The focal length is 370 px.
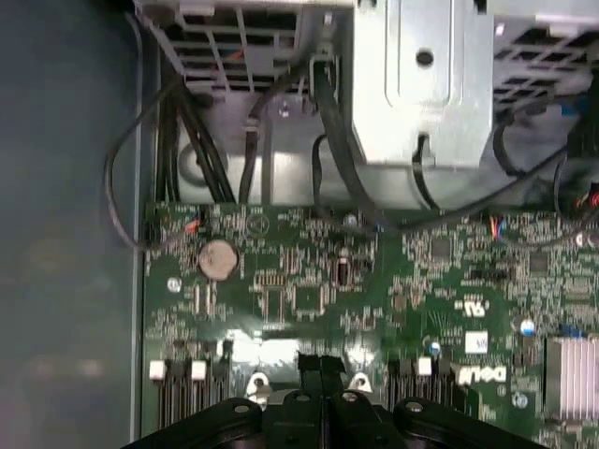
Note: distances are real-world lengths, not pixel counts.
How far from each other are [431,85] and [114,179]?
0.138 meters

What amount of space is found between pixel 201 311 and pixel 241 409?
0.102 meters

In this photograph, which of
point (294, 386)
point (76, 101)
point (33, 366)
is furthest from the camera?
point (294, 386)

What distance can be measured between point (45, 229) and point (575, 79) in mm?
238

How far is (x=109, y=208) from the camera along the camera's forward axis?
0.159m

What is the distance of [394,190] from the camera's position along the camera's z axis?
0.727ft

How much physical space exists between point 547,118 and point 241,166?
19.2 centimetres

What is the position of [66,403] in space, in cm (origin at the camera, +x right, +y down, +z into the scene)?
(-8.4, 6.3, 13.3)

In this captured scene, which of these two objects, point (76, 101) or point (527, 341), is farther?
point (527, 341)

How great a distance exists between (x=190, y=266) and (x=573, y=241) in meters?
0.220

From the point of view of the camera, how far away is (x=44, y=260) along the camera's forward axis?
0.392ft

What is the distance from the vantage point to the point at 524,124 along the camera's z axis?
0.229 meters

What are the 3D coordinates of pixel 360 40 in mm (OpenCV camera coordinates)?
(21, -64, 124)

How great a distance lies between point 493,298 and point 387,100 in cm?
14.6

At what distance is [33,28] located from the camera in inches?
4.41

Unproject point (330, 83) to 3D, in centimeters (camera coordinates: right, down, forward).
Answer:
(1.3, -5.6, 14.2)

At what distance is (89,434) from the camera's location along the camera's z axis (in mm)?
150

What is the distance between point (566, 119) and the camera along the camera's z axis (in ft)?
0.743

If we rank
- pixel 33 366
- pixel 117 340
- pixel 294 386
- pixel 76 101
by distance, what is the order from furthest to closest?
pixel 294 386 → pixel 117 340 → pixel 76 101 → pixel 33 366

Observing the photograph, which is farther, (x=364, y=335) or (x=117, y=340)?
(x=364, y=335)

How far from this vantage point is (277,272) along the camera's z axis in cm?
20.5

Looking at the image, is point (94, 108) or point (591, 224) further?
point (591, 224)

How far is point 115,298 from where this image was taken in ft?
0.568
